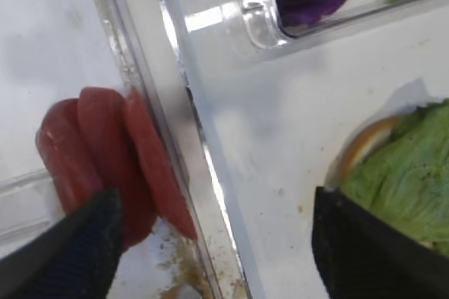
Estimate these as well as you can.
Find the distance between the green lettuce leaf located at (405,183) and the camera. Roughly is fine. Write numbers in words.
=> Two hundred nine millimetres.
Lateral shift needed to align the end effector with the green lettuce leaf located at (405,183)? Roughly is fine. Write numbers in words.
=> Right by one hundred six millimetres.
